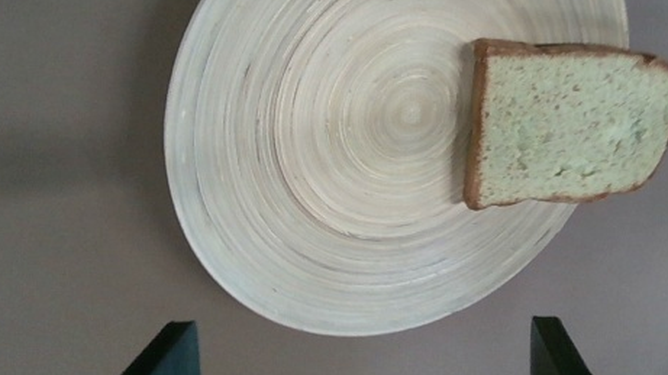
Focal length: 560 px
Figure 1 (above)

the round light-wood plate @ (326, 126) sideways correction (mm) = left: 36
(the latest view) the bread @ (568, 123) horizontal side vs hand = right
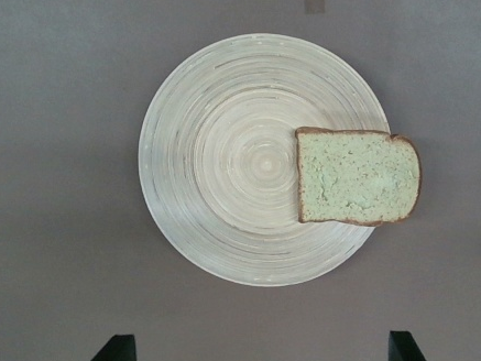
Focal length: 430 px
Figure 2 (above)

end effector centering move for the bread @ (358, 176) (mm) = right: 86, then up: 37
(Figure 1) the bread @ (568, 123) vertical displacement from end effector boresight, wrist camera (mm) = up: 40
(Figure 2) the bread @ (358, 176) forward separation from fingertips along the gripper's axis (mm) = 329
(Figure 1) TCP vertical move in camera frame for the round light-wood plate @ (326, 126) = up
